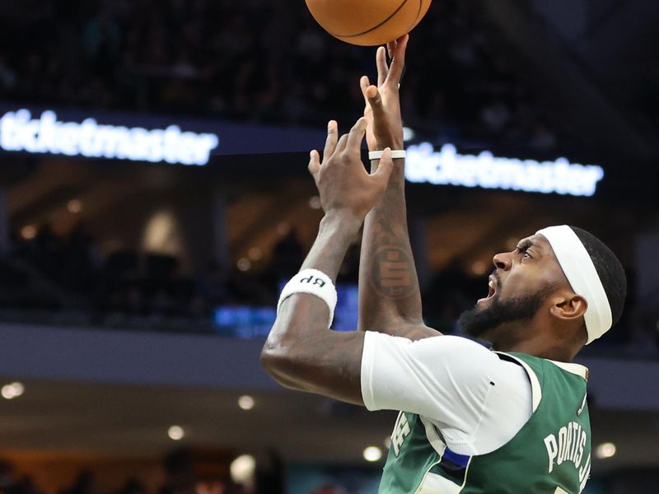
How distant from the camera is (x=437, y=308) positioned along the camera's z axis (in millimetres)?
16359

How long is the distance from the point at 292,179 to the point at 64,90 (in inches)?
169

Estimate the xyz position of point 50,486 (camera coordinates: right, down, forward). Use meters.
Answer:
(-4.56, 3.91, 20.80)

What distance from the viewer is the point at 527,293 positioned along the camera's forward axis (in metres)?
2.87

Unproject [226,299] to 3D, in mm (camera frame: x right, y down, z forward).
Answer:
(-1207, 615, 14969)

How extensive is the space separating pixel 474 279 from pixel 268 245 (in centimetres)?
443

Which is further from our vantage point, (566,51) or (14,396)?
(566,51)

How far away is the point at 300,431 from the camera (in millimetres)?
18812

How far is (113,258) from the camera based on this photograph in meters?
15.3

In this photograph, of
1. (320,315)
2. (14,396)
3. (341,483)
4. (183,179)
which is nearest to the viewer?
(320,315)

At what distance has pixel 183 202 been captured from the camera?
19.2 m

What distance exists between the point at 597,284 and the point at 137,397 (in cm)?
1314

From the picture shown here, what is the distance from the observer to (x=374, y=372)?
2.49 meters

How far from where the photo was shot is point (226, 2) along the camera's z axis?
18.9m

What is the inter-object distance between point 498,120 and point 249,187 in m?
3.87

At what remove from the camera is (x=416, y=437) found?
8.88ft

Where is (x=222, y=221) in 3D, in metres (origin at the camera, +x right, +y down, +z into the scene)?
(-1.60, -0.39, 19.09)

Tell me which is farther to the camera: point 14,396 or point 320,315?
point 14,396

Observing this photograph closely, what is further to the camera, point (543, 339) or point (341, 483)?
point (341, 483)

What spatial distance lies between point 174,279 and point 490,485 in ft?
41.3

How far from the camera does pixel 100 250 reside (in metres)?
16.2

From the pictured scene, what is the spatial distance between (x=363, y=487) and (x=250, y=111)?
799 cm

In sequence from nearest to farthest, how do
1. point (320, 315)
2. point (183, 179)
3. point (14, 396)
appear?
1. point (320, 315)
2. point (14, 396)
3. point (183, 179)
